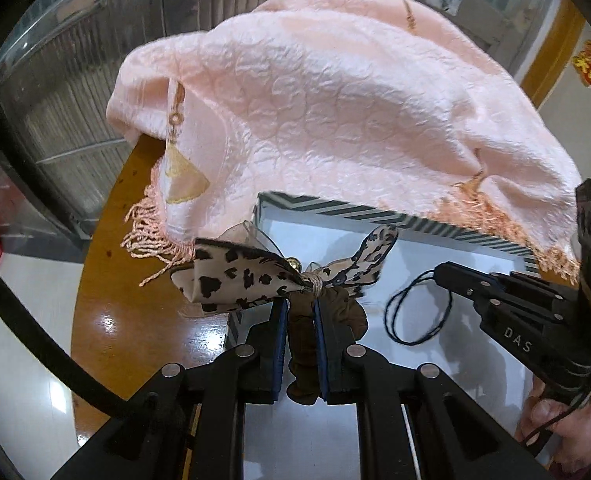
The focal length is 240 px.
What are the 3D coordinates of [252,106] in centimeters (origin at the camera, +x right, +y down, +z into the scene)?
(-3.9, -11.9, 18.8)

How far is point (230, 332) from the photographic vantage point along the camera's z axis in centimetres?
12.5

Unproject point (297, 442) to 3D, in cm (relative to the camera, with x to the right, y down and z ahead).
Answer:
(0.0, 14.1, 12.4)

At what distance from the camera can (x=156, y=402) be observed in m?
0.049

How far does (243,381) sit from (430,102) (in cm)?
23.8

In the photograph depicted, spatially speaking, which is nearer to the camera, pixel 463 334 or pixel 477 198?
pixel 463 334

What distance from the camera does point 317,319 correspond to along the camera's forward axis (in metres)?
0.096

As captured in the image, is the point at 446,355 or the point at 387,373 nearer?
the point at 387,373

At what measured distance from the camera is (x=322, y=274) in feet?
0.462

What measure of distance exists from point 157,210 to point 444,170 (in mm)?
316

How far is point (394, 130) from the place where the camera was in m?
0.196

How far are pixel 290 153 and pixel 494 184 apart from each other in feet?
0.931

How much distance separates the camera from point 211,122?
16.5 centimetres

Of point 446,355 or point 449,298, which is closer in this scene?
point 446,355

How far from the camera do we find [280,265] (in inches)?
4.46

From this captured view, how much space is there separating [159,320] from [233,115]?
187 millimetres

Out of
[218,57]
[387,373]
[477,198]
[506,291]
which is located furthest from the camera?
[477,198]

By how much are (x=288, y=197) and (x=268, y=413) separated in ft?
0.503

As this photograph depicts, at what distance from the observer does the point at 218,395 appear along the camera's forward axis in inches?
2.12

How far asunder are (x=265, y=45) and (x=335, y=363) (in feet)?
0.672

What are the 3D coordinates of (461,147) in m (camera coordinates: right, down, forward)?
(0.193, -0.109, 0.217)

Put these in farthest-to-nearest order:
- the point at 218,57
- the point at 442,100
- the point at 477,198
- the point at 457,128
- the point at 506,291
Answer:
the point at 477,198, the point at 457,128, the point at 442,100, the point at 218,57, the point at 506,291

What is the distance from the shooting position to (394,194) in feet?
0.761
